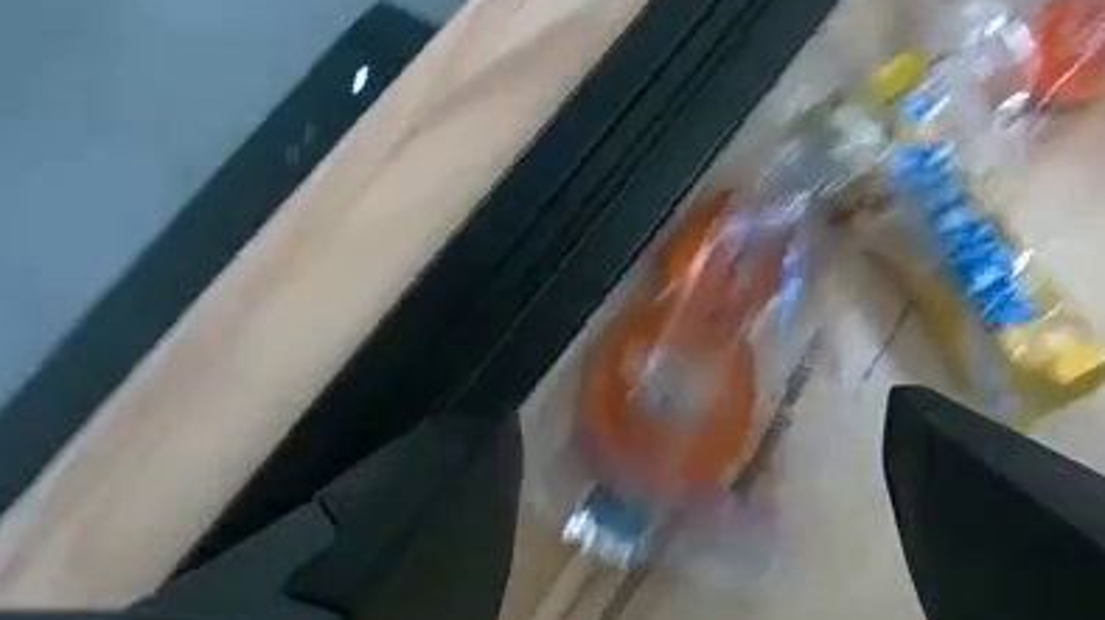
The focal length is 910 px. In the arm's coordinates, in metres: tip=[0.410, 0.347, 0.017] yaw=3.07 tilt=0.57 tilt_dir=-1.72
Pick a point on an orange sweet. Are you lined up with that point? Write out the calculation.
Orange sweet: pixel (682, 349)
Spot straight below the gripper: (699, 439)
Gap right in the picture ≈ -0.002 m
Gap up in the picture ≈ 0.012 m
Picture right, in the arm's axes = (cos(yaw), sin(yaw)) = (cos(3.07), sin(3.07)) = (-0.997, 0.072)
Picture up, in the arm's axes = (-sin(yaw), cos(yaw)) = (-0.072, -0.997)
Move = gap right * picture right + gap up * picture up = -0.002 * (-0.997, 0.072) + 0.012 * (-0.072, -0.997) = (0.001, -0.012) m
New position = tip + move = (0.410, 0.347) + (0.001, -0.012) = (0.411, 0.335) m
Distance to move = sqrt(0.001^2 + (-0.012)^2) = 0.012 m
Lined up (within 0.02 m)? 0.012 < 0.02, so yes
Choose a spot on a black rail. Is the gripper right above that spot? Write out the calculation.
Black rail: pixel (654, 96)
Spot straight below the gripper: (699, 439)
Gap right in the picture ≈ -0.005 m
Gap up in the picture ≈ 0.047 m
Picture right, in the arm's axes = (cos(yaw), sin(yaw)) = (cos(3.07), sin(3.07)) = (-0.997, 0.072)
Picture up, in the arm's axes = (-sin(yaw), cos(yaw)) = (-0.072, -0.997)
Move = gap right * picture right + gap up * picture up = -0.005 * (-0.997, 0.072) + 0.047 * (-0.072, -0.997) = (0.002, -0.047) m
New position = tip + move = (0.410, 0.347) + (0.002, -0.047) = (0.412, 0.300) m
Distance to move = sqrt(0.002^2 + (-0.047)^2) = 0.047 m
Lined up (within 0.02 m)? 0.047 >= 0.02, so no
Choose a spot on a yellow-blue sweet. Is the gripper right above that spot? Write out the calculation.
Yellow-blue sweet: pixel (980, 267)
Spot straight below the gripper: (699, 439)
Gap right in the picture ≈ 0.037 m
Gap up in the picture ≈ 0.022 m
Picture right, in the arm's axes = (cos(yaw), sin(yaw)) = (cos(3.07), sin(3.07)) = (-0.997, 0.072)
Picture up, in the arm's axes = (-sin(yaw), cos(yaw)) = (-0.072, -0.997)
Move = gap right * picture right + gap up * picture up = 0.037 * (-0.997, 0.072) + 0.022 * (-0.072, -0.997) = (-0.038, -0.019) m
New position = tip + move = (0.410, 0.347) + (-0.038, -0.019) = (0.372, 0.328) m
Distance to move = sqrt((-0.038)^2 + (-0.019)^2) = 0.042 m
Lined up (within 0.02 m)? 0.042 >= 0.02, so no
